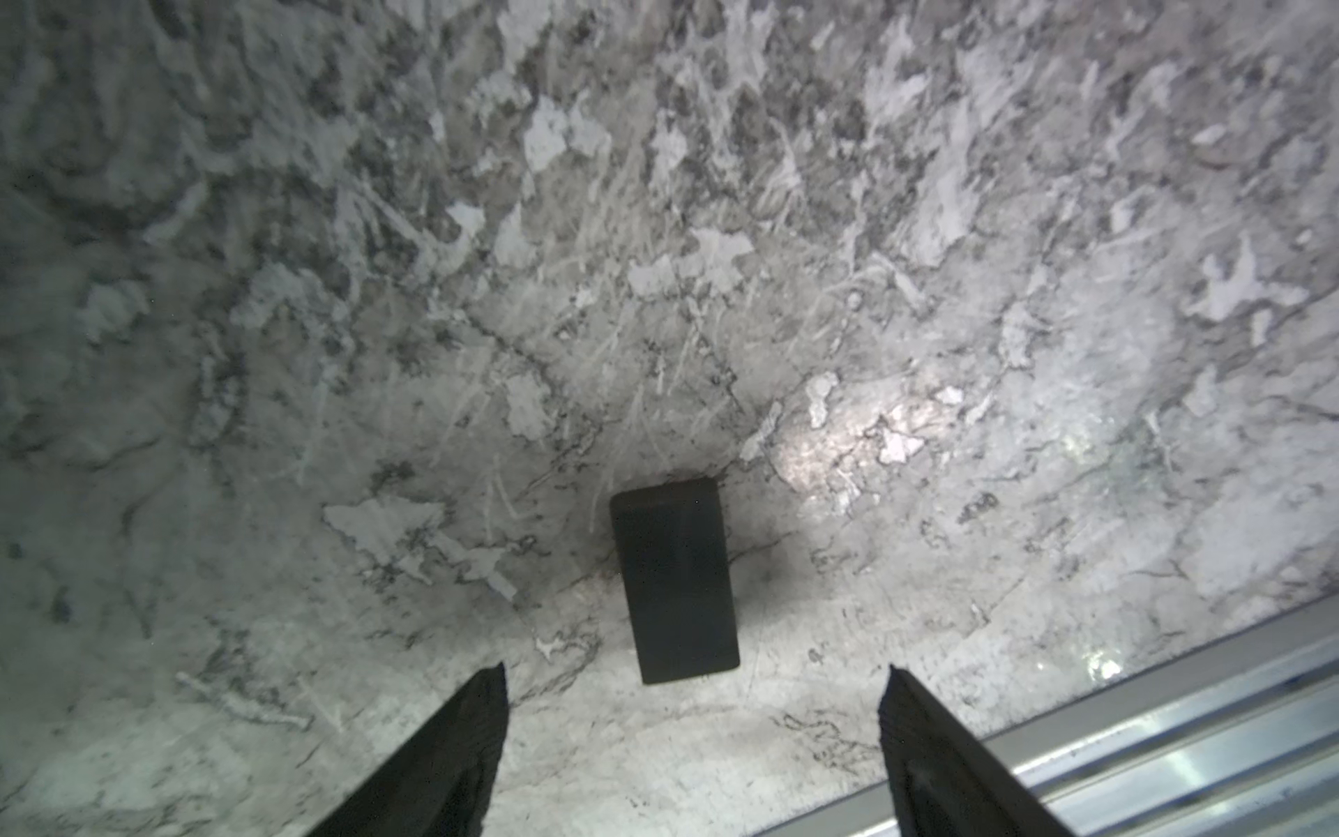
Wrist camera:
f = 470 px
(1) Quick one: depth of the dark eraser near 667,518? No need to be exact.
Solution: about 10 cm
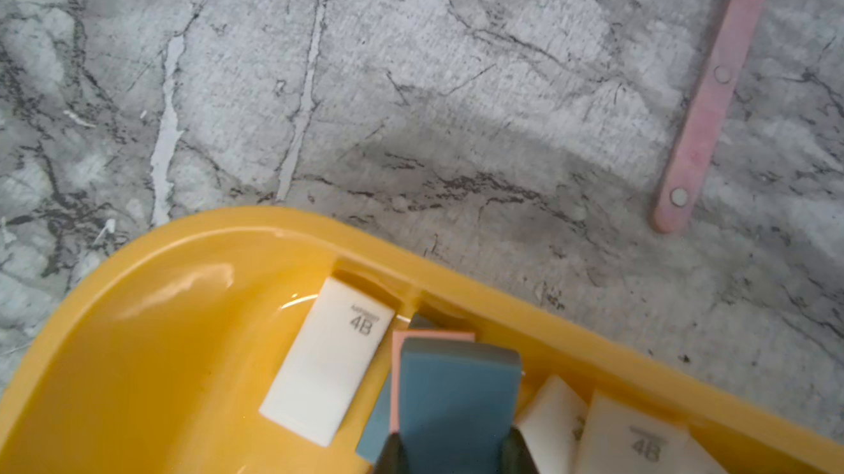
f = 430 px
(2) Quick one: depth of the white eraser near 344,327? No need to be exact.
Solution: about 14 cm
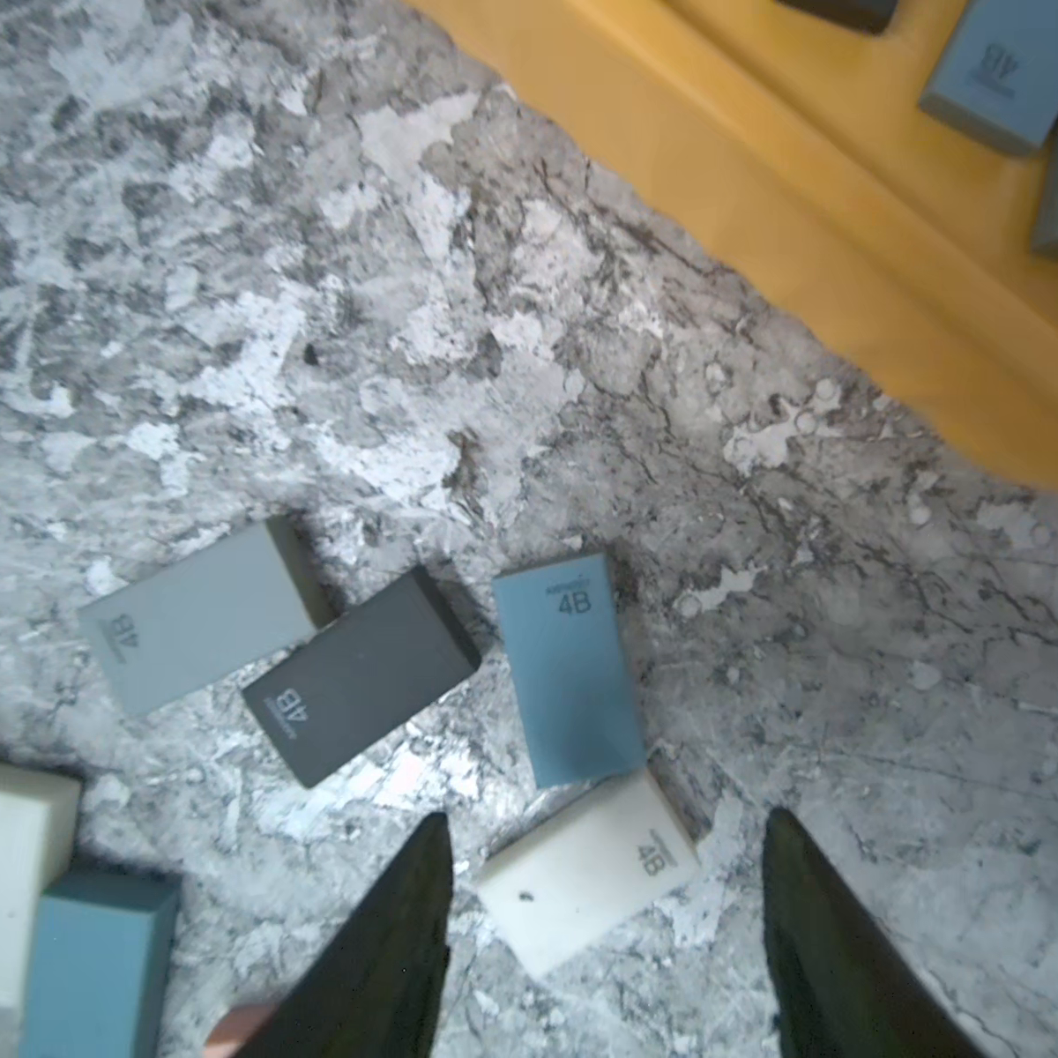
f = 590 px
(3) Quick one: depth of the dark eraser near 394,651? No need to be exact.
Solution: about 13 cm
